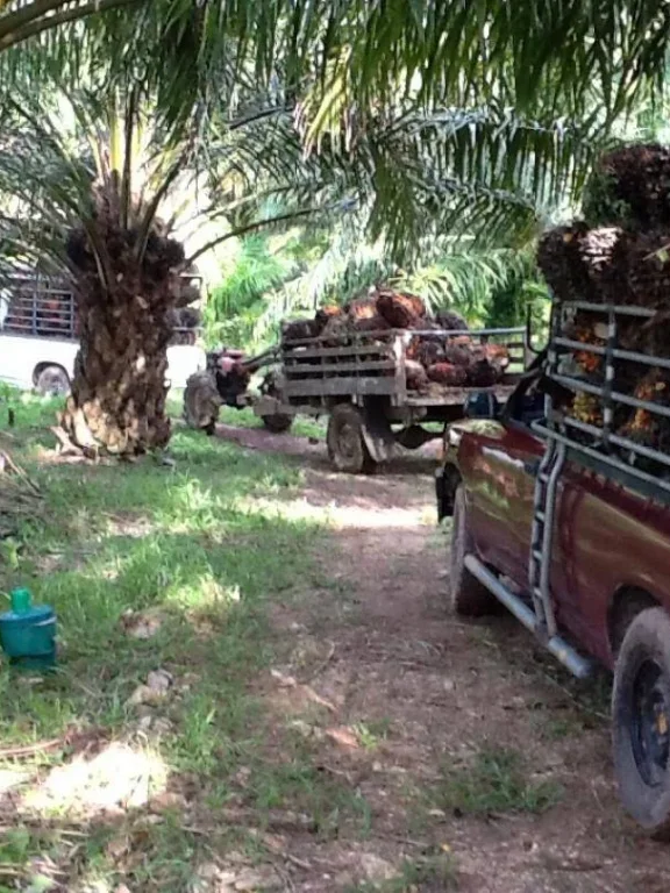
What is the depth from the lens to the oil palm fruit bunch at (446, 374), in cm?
1194.5
